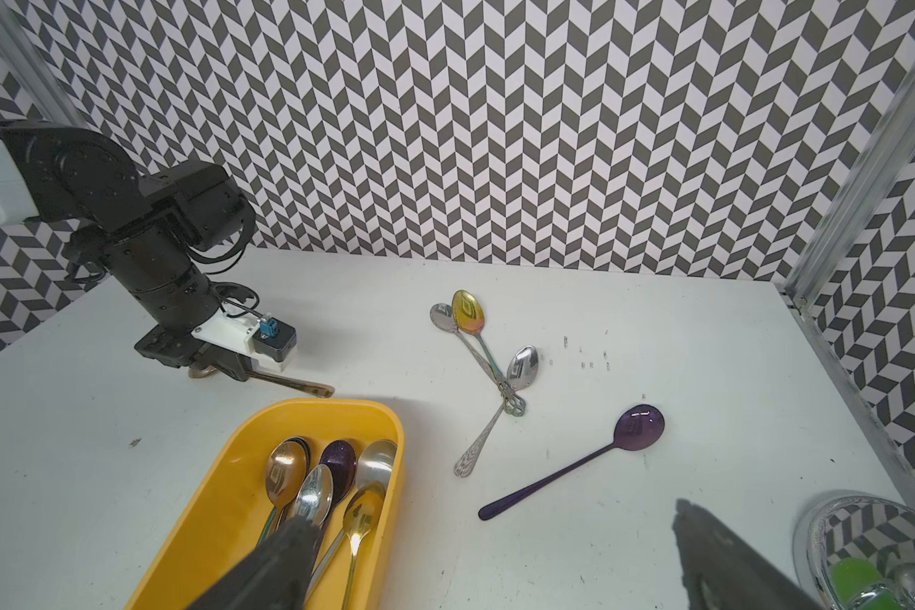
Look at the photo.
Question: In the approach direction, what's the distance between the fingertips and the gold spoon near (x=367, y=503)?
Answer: approximately 16 centimetres

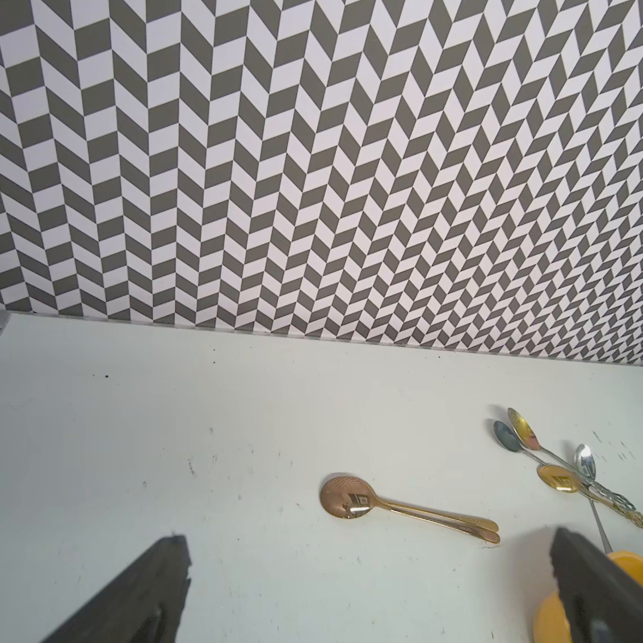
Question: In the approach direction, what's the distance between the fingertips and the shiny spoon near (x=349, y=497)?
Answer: approximately 22 centimetres

